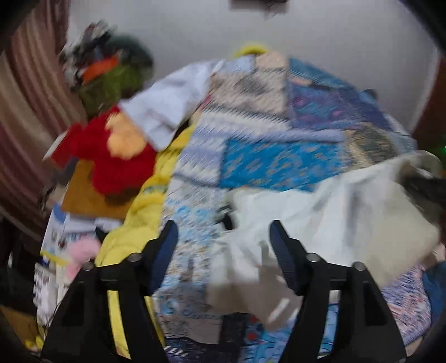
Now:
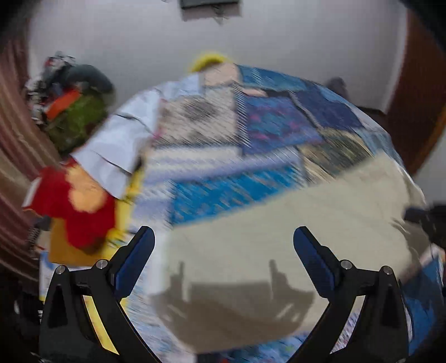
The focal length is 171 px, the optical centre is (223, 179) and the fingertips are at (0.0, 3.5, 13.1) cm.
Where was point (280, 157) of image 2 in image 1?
[325, 135]
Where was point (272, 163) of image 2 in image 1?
[319, 138]
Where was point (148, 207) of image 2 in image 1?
[196, 155]
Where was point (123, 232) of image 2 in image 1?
[167, 177]
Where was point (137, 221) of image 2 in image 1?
[184, 167]
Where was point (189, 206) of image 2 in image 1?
[239, 161]
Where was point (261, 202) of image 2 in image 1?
[309, 170]
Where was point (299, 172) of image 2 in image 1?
[342, 150]
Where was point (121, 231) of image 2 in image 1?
[164, 177]
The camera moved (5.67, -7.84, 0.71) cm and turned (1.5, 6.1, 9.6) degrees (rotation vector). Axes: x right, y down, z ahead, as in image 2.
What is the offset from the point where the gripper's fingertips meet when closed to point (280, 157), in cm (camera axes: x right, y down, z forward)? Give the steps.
In image 1: (325, 135)
Lens distortion: too large to triangulate
Estimated depth ≈ 33.2 cm
Right of the camera ≈ 11.6 cm
Down from the camera ≈ -4.4 cm
From the fingertips = (right, down, depth) - fingertips = (11.6, -4.4, 33.2) - (0.0, 3.5, 13.1) = (11.6, -7.9, 20.1) cm
Is that point where the fingertips would close? no
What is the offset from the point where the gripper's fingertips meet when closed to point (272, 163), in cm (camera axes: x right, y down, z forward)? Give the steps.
In image 1: (319, 138)
Lens distortion: too large to triangulate
Estimated depth ≈ 33.0 cm
Right of the camera ≈ 9.9 cm
Down from the camera ≈ -3.2 cm
From the fingertips = (right, down, depth) - fingertips = (9.9, -3.2, 33.0) - (0.0, 3.5, 13.1) = (9.9, -6.7, 19.9) cm
Is that point where the fingertips would close? no
